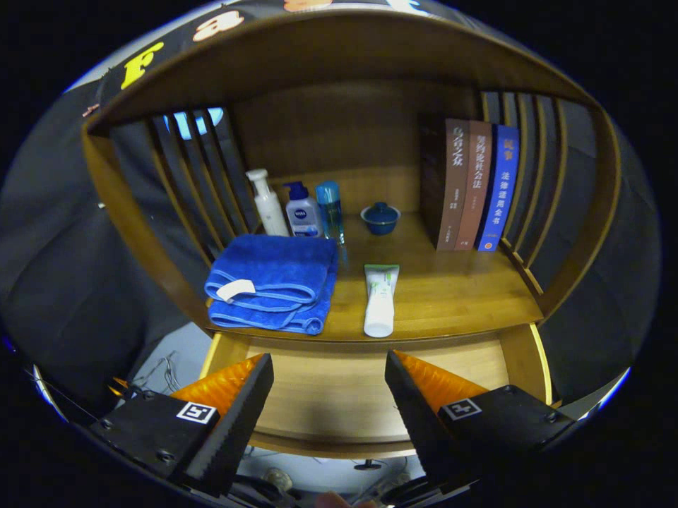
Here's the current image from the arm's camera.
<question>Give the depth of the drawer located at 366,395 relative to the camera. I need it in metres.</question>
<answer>Seen from the camera, the drawer located at 366,395 lies at a depth of 0.307 metres.</answer>
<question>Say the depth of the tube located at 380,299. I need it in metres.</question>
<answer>The tube located at 380,299 is at a depth of 0.305 metres.</answer>
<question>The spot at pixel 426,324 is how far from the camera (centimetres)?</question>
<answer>Measured from the camera, the spot at pixel 426,324 is 27.9 centimetres away.</answer>
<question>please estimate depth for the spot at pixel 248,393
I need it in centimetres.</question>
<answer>The camera is separated from the spot at pixel 248,393 by 8.4 centimetres.</answer>
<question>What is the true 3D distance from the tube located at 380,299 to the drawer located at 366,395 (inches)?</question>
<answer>In the real scene, the tube located at 380,299 and the drawer located at 366,395 are separated by 7.6 inches, point to point.</answer>
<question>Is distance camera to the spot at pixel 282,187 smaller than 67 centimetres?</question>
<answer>yes</answer>
